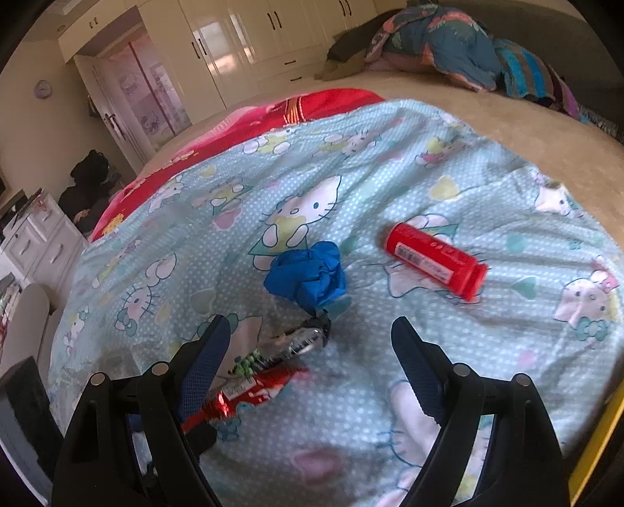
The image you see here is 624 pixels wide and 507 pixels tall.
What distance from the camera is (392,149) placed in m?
0.31

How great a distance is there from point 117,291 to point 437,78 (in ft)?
4.21

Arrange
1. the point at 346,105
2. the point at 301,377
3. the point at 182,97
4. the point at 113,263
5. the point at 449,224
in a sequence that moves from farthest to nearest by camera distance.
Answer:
the point at 182,97
the point at 346,105
the point at 113,263
the point at 449,224
the point at 301,377

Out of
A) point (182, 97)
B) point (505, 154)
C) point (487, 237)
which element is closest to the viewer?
point (487, 237)

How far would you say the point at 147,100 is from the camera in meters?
2.19

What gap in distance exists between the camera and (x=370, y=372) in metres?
0.14

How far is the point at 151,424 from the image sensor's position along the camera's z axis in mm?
44

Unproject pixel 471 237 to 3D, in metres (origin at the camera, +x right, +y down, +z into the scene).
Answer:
(0.148, -0.015, 0.190)

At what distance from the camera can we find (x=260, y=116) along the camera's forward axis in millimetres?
635

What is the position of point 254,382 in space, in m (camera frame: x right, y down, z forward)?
(-0.037, 0.083, 0.137)

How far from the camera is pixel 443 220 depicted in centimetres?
21.2

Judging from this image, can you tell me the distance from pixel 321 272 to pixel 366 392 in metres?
0.10

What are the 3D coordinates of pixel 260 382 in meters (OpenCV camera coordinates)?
(-0.033, 0.082, 0.136)

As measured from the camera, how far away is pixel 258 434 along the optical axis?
128 mm

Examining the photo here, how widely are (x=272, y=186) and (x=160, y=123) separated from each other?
136.55 inches

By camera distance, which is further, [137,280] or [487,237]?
[137,280]

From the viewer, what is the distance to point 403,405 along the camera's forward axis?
11.2cm

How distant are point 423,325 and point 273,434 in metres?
0.13

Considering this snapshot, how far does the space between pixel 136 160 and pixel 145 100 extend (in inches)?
41.04

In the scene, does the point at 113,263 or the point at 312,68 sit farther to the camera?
the point at 312,68

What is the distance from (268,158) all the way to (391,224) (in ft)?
0.89

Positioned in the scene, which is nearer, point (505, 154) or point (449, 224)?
point (449, 224)

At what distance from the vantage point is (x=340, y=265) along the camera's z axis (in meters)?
0.21
